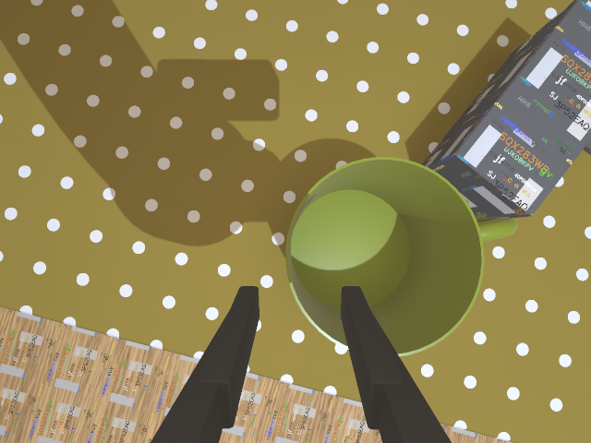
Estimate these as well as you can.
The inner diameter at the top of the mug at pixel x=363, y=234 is 8.9 centimetres.
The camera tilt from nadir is 3°.
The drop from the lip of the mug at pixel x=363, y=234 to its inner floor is 7.7 centimetres.
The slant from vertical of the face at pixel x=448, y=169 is 0°.
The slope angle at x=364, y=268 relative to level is 0°.
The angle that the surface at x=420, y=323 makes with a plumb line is 0°.
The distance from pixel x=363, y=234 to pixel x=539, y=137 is 11.6 centimetres.
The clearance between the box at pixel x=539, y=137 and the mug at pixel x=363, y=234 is 0.8 centimetres.
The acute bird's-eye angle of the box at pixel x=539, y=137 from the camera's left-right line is 51°.
